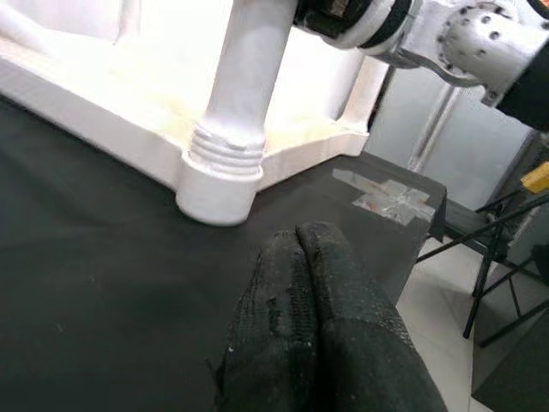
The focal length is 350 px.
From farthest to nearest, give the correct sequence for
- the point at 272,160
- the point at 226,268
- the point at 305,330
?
the point at 272,160 → the point at 226,268 → the point at 305,330

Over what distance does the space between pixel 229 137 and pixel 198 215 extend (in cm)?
6.0

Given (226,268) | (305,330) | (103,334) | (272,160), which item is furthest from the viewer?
(272,160)

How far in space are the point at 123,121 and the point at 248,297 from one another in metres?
0.25

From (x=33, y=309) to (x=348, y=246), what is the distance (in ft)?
0.50

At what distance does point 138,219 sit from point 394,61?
239 mm

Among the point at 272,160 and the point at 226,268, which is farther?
the point at 272,160

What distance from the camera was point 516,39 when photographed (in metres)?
0.24

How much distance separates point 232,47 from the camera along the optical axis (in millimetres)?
217

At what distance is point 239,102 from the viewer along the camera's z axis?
23.1 centimetres

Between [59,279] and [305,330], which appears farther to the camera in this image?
[59,279]

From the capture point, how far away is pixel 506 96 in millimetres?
258

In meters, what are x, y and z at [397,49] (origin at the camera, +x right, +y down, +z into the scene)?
(0.093, -0.117, 0.264)

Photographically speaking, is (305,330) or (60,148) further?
(60,148)

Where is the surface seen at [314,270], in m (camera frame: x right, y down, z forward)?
(0.008, 0.014, 0.072)

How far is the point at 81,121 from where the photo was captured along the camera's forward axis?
11.89 inches

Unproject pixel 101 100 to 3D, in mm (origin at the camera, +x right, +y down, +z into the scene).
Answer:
(-152, -89, 305)

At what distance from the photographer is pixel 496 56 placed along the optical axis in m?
0.25

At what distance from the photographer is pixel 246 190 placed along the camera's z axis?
25.4 centimetres

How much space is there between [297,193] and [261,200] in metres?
0.06

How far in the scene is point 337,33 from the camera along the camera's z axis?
9.10 inches

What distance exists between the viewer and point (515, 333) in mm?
896

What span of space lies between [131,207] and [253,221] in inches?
3.52
